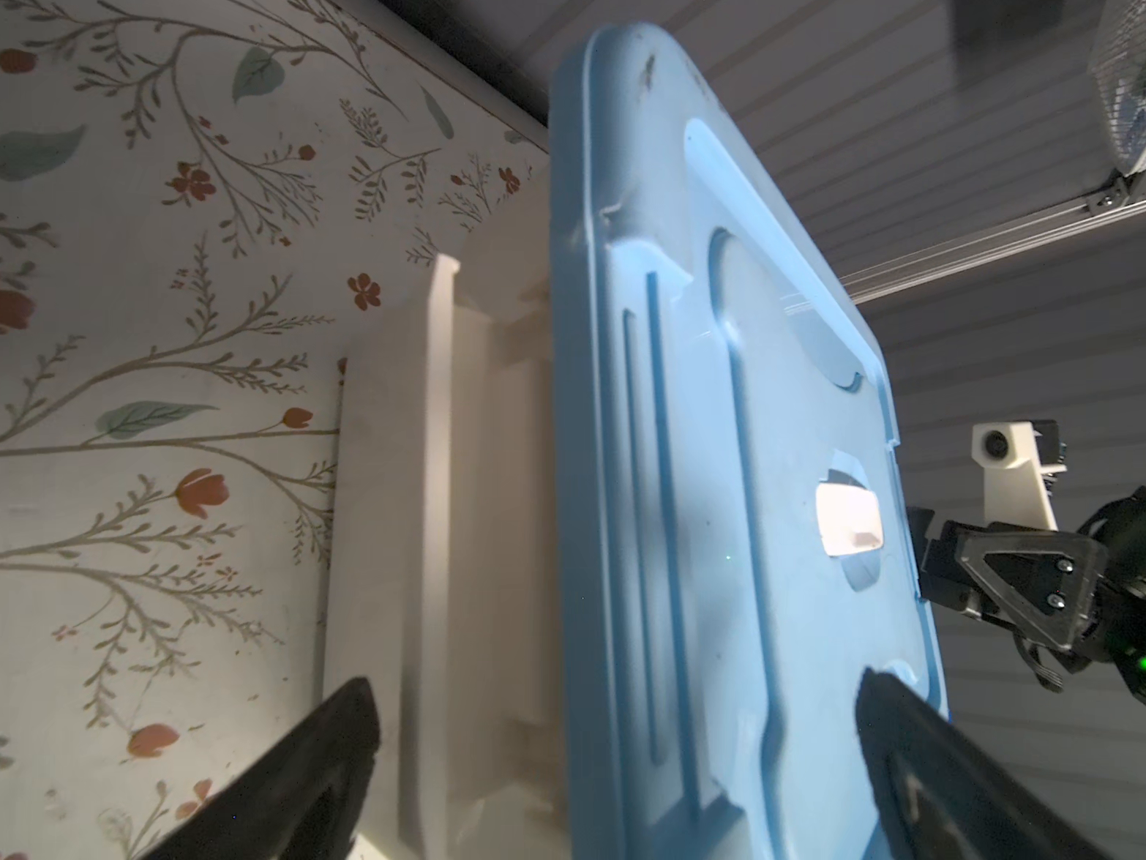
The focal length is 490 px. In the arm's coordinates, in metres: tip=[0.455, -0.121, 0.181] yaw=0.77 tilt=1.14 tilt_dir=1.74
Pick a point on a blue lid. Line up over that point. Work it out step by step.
Blue lid: pixel (722, 391)
Going straight down, the gripper lands at: (614, 707)
Error right in the image: about 0.018 m
Error up in the image: about 0.063 m
Image right, in the arm's axes = (cos(yaw), sin(yaw)) = (cos(0.77), sin(0.77)) = (0.718, 0.696)
Image up, in the arm's axes = (-sin(yaw), cos(yaw)) = (-0.696, 0.718)
Move = error right * image right + error up * image up = 0.018 * (0.718, 0.696) + 0.063 * (-0.696, 0.718) = (-0.031, 0.058) m
Goal = tip + move = (0.455, -0.121) + (-0.031, 0.058) = (0.424, -0.063) m
Distance to move = sqrt((-0.031)^2 + 0.058^2) = 0.066 m
Lined up before the move (within 0.02 m)? 0.066 >= 0.02, so no
